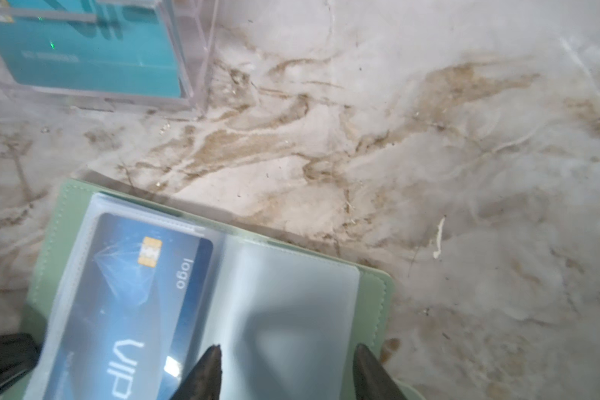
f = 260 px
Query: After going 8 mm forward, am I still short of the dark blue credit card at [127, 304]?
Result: Yes
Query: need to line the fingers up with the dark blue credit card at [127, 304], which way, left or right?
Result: Left
